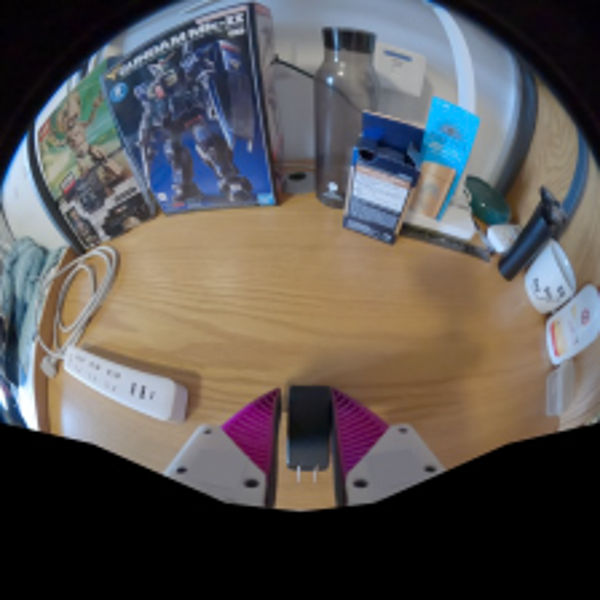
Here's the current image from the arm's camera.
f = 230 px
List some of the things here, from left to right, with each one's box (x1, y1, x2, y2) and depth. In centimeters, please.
1. white power strip: [64, 346, 188, 421]; 17.1 cm
2. dark blue box: [343, 112, 423, 244]; 18.0 cm

